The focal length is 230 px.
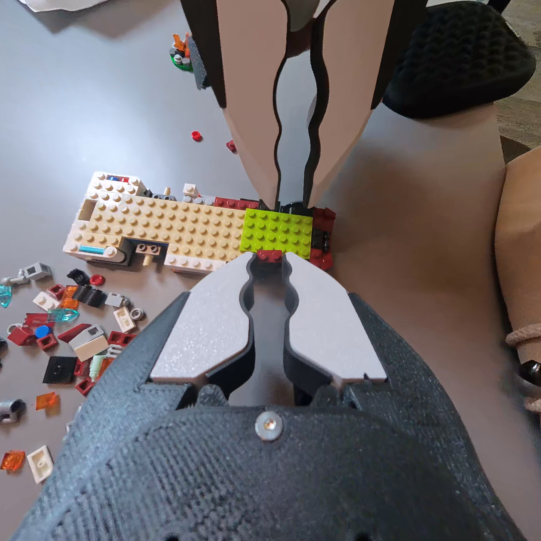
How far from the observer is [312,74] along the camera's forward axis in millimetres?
236

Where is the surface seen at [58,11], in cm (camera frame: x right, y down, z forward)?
(-22.1, -27.0, 23.6)

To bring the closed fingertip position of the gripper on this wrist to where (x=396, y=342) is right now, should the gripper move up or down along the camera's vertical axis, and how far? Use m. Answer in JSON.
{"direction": "down", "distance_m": 0.032}

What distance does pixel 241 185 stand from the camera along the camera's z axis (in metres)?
0.194

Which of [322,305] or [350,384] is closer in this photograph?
[350,384]

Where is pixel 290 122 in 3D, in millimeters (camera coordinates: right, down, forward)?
(19, -142, 217)

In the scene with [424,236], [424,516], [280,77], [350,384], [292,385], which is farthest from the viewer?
[280,77]

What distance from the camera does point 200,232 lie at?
157 mm

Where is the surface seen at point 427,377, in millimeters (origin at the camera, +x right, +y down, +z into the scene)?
(44, 30, 64)

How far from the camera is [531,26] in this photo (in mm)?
1540

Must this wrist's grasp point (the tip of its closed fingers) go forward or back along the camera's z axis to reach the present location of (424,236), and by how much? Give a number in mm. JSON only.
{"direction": "forward", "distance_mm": 47}

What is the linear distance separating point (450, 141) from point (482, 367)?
20.6cm

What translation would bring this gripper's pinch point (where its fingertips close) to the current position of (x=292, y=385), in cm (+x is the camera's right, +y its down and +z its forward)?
(1.5, 8.7, 0.9)

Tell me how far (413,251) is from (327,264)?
88mm

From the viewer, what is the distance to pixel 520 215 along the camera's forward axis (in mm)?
174

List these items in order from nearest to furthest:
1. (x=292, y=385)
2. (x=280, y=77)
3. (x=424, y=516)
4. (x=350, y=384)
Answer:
1. (x=424, y=516)
2. (x=350, y=384)
3. (x=292, y=385)
4. (x=280, y=77)

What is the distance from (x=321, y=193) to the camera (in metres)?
0.136

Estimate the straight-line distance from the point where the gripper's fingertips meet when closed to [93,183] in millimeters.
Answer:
137

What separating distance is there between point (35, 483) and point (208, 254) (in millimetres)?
163

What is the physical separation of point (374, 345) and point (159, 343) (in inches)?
2.71

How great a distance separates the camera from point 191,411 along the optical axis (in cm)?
5.2

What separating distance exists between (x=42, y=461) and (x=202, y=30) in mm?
232

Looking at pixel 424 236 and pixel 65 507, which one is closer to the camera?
pixel 65 507

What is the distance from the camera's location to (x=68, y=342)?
0.150 meters

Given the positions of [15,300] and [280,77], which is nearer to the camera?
[15,300]

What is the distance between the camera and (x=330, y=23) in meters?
0.088

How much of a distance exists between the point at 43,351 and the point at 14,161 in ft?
0.521
